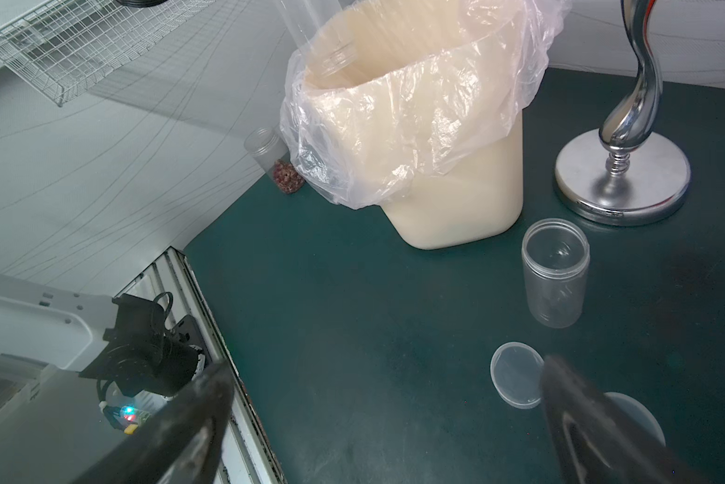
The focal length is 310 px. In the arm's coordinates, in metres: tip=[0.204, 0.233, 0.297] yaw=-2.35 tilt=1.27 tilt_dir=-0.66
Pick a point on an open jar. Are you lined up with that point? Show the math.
Open jar: at (554, 274)
Going straight down, the gripper lands at: (491, 482)
Gap right in the picture ≈ 0.091 m
Gap up in the picture ≈ 0.116 m
Picture right, in the arm's axes = (cos(yaw), sin(yaw)) = (cos(-2.35), sin(-2.35)) = (-0.703, -0.711)
Picture up, in the arm's axes = (-sin(yaw), cos(yaw)) = (0.711, -0.703)
Move = gap right · picture right + gap up · picture up = 0.091 · (-0.703, -0.711) + 0.116 · (0.711, -0.703) = (0.019, -0.146) m
Goal = tip + move = (0.204, 0.233) + (0.019, -0.146) = (0.223, 0.087) m
Distance to move = √(0.019² + (-0.146)²) = 0.147 m
Lined up (within 0.02 m)? 0.147 ≥ 0.02, so no
